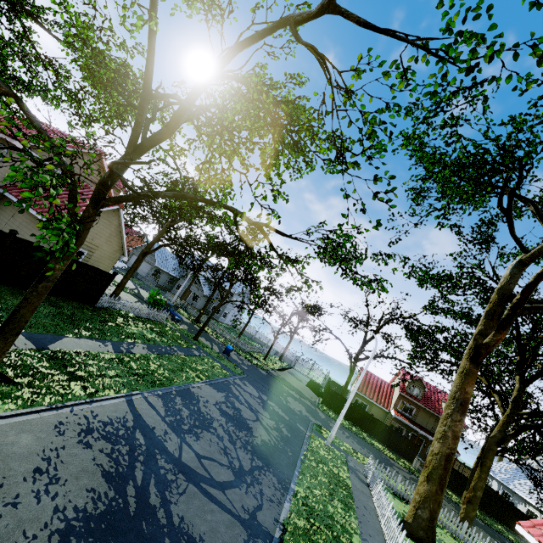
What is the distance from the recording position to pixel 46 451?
6.21m

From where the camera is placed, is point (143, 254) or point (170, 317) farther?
point (170, 317)

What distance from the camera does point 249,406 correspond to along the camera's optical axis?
677 inches

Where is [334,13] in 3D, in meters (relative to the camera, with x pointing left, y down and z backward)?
(-1.15, -4.67, -4.92)

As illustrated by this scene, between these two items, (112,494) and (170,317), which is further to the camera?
(170,317)

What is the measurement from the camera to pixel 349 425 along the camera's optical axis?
30172 mm

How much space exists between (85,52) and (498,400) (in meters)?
31.0

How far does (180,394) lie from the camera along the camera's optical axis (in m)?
13.2

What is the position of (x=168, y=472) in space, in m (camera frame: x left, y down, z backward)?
(2.96, 5.77, -7.81)

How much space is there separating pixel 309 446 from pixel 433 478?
6564 millimetres

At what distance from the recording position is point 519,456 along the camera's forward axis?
2112 centimetres

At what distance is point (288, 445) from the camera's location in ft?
49.1

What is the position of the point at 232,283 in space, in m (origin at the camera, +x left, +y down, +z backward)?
(3.87, 1.23, -27.19)

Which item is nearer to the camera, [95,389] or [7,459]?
[7,459]

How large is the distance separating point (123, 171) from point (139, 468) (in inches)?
327

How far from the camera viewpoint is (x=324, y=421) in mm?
25812

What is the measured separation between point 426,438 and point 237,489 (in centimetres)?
3648

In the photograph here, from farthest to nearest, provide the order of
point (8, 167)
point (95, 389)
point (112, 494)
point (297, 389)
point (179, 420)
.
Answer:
point (297, 389)
point (8, 167)
point (179, 420)
point (95, 389)
point (112, 494)

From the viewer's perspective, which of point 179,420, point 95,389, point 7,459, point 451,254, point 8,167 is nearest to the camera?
point 7,459

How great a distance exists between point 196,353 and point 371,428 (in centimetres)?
2417

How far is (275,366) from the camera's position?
41.7m

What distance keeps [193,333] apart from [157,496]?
22858 mm

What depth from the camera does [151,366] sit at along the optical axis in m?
14.1
